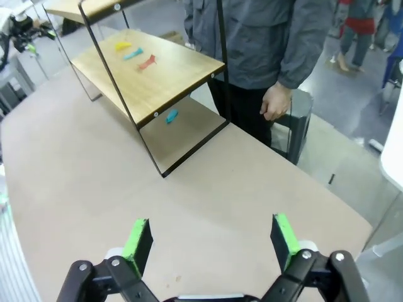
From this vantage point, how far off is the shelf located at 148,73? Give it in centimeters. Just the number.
41.2
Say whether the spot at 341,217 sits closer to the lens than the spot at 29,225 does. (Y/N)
Y
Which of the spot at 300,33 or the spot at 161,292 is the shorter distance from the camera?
spot at 161,292
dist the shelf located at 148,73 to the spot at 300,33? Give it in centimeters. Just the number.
38.2
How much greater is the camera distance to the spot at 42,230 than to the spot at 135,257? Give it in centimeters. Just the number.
31.3
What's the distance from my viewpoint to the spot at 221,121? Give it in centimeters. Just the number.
53.7
